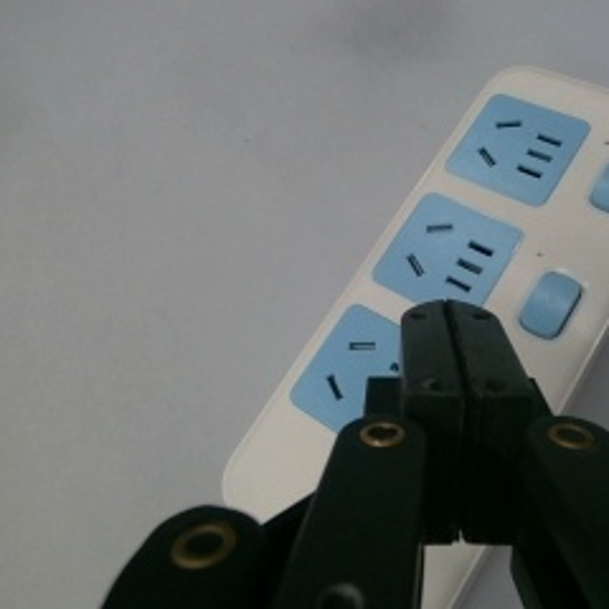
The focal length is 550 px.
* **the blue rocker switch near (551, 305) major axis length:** 18mm
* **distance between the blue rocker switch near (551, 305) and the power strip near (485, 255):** 24mm
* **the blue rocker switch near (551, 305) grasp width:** 12mm
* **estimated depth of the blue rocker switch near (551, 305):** 146mm
